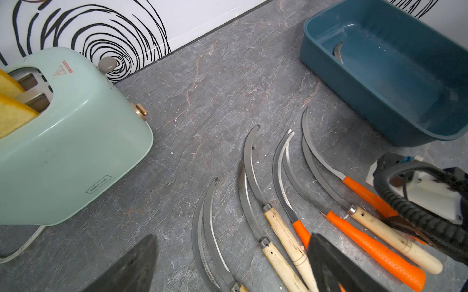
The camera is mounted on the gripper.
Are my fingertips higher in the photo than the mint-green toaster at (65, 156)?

no

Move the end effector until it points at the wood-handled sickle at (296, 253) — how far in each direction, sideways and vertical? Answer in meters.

right by 0.099; down by 0.163

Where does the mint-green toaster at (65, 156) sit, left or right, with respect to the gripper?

left

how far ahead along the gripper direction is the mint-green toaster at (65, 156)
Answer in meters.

0.115

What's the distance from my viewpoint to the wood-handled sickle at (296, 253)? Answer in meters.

0.252

